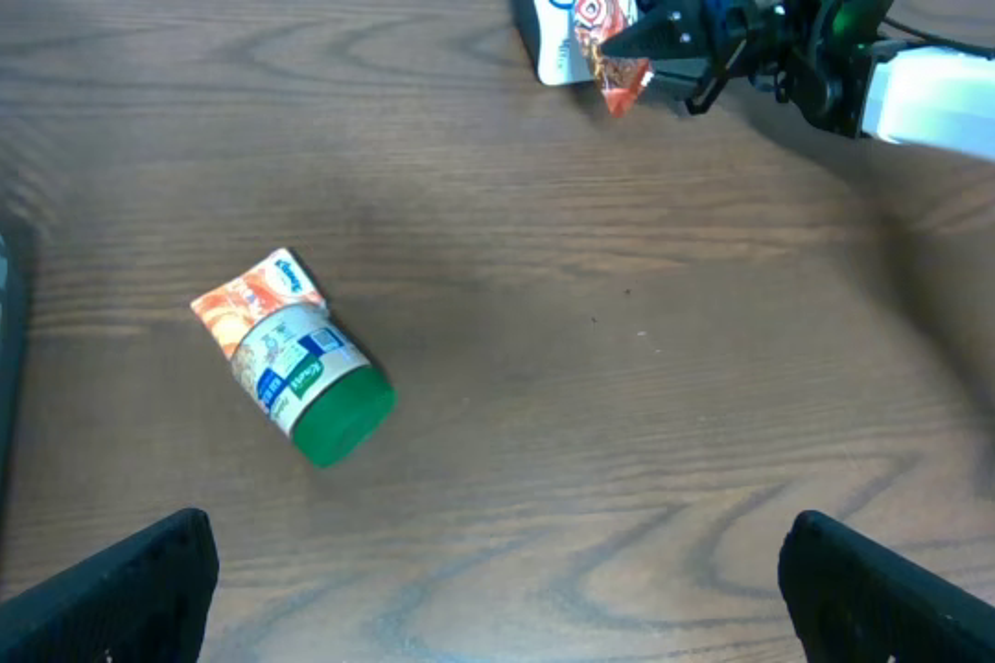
Sideways move to line up with the red snack pack @ 634,70, please. [inches] Answer in JSON. Use signs: + is left.
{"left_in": -4.2}

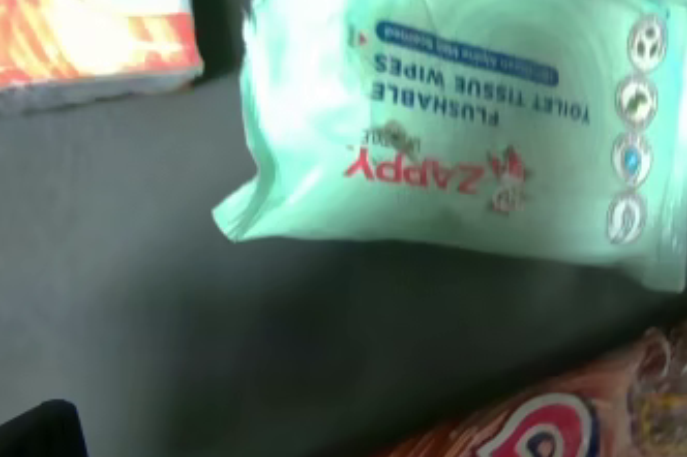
Sideways move to line up with the green packet @ 472,79, please. [inches] Answer in JSON. Count left as positive.
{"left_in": -0.7}

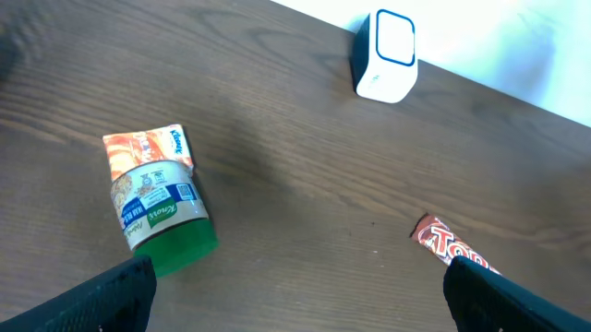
Sideways move to line up with the red snack pack @ 434,235, please. [inches] Answer in JSON. Count left as positive.
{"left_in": -7.0}

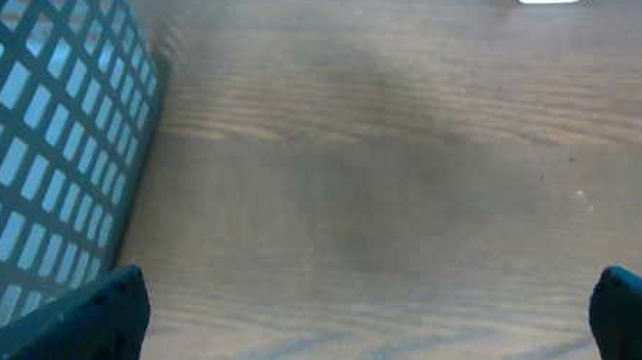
Sideways move to line up with the basket @ 32,95, please. [inches] Answer in JSON. Positive means left.
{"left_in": 7.7}

